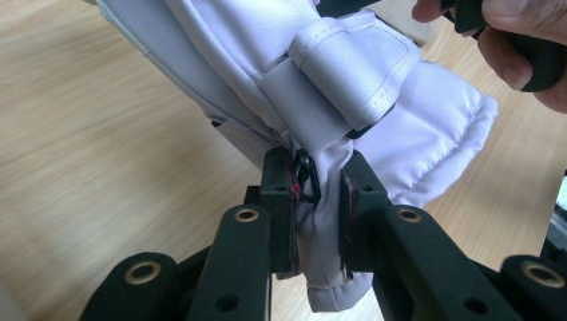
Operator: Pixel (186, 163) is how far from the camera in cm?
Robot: Roughly 22.2 cm
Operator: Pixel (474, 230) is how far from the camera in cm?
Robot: Roughly 25.7 cm
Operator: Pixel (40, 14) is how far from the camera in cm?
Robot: Roughly 25.5 cm
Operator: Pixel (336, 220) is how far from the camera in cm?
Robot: Roughly 9.1 cm
